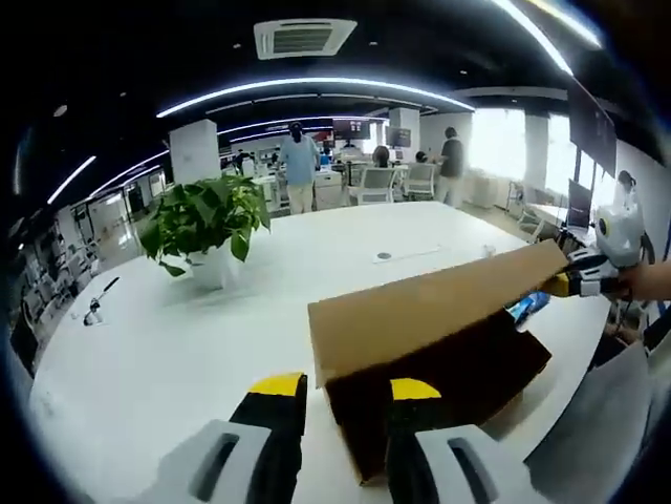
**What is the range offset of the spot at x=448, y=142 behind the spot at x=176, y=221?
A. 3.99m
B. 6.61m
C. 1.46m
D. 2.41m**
D

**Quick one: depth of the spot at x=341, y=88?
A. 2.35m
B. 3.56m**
B

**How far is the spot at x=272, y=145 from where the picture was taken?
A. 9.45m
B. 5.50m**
B

